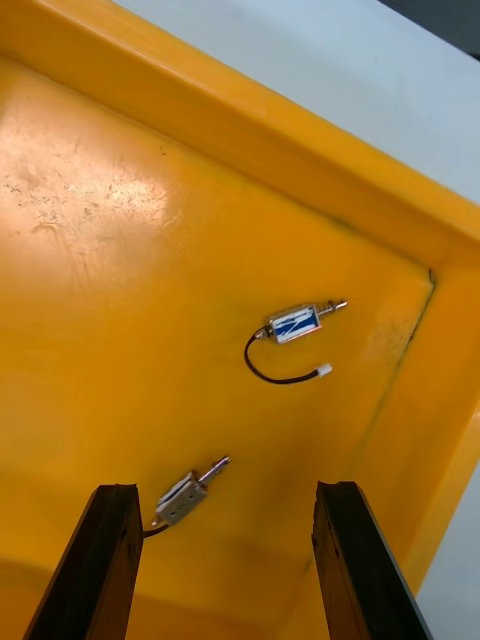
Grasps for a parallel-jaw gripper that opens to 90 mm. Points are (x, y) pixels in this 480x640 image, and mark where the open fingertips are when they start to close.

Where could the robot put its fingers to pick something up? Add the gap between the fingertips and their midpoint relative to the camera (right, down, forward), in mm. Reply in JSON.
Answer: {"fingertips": [[175, 462], [213, 502]], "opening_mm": 37, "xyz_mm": [-22, 108, 245]}

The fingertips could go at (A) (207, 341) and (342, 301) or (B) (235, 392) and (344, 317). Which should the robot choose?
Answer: A

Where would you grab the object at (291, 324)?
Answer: [[274, 298], [280, 351]]

